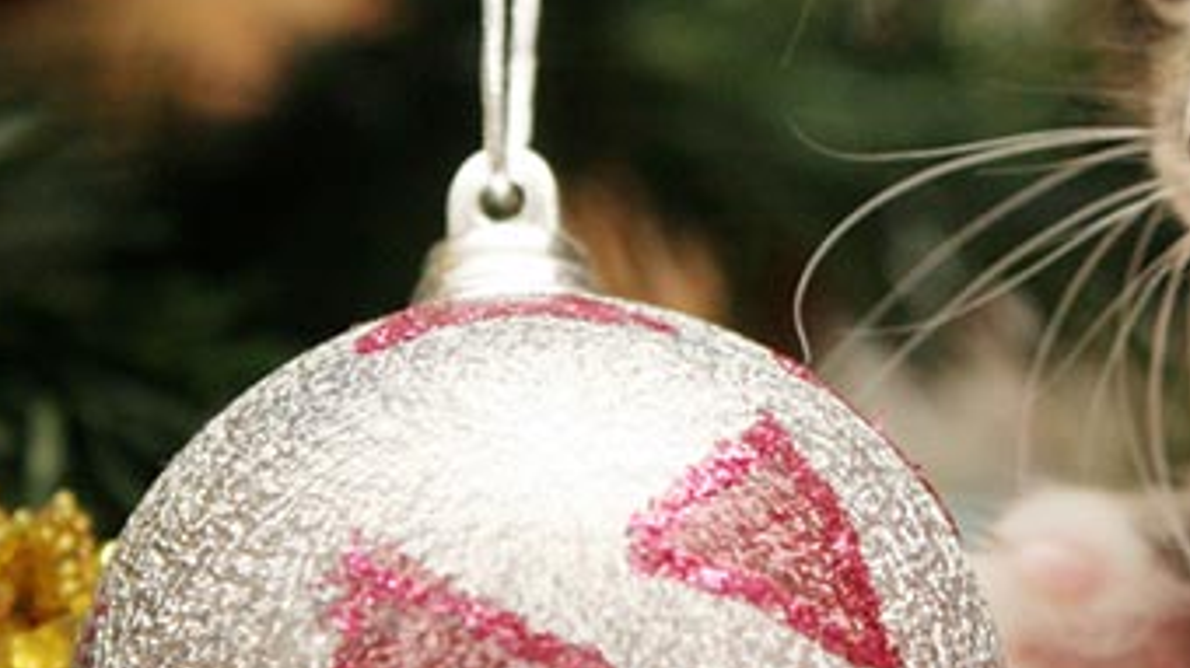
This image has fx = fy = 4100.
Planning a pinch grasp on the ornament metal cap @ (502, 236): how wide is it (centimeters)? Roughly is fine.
Approximately 1 centimeter.
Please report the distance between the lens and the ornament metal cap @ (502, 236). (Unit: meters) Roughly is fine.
0.27 meters.
